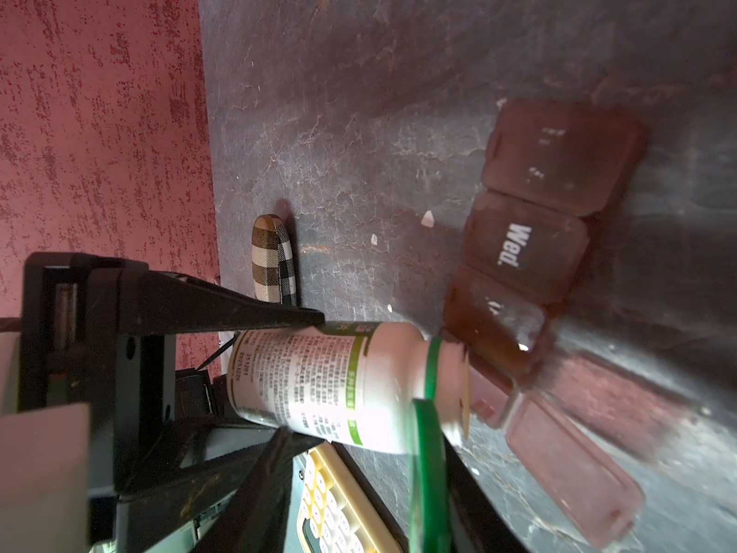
> From where this photo was taken, how far away is the surface at 271,533? No need to be exact.
8cm
> How much distance separates the camera from the surface at 230,27? No need to be exact.
36cm
> Which one is closer to the lens, the surface at 538,352 or the surface at 286,214, in this image?
the surface at 538,352
